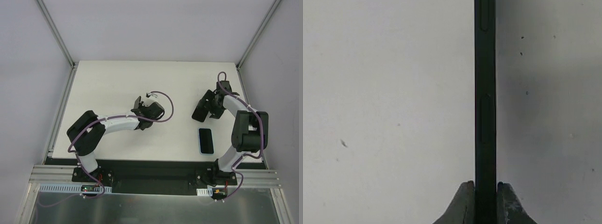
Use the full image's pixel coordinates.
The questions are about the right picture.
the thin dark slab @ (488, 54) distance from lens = 5.4 in
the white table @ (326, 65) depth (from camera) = 11.5 in
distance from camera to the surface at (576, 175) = 7.3 in
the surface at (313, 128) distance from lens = 11.8 in
